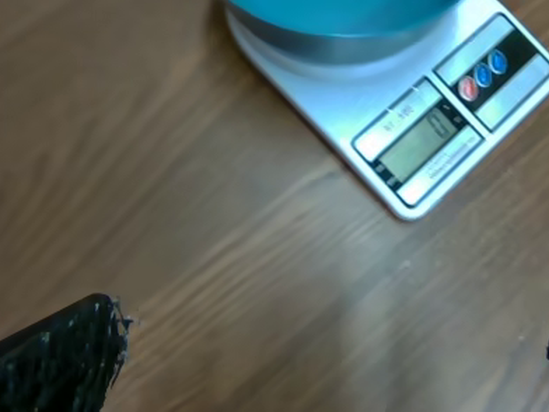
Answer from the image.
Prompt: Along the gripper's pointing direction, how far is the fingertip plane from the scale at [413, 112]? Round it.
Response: 20 cm

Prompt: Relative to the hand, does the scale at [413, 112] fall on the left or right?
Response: right

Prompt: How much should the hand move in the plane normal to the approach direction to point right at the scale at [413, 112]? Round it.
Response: right by 5 cm; down by 3 cm

